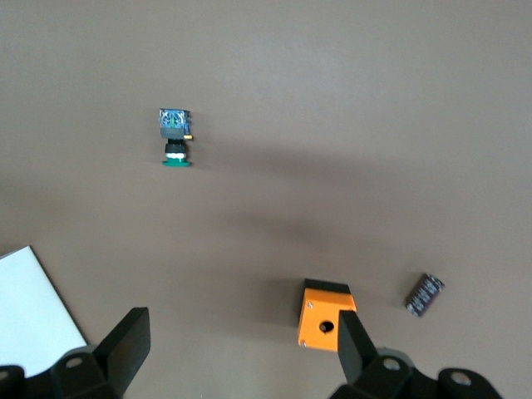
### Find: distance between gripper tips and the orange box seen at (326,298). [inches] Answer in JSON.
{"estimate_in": 12.8}

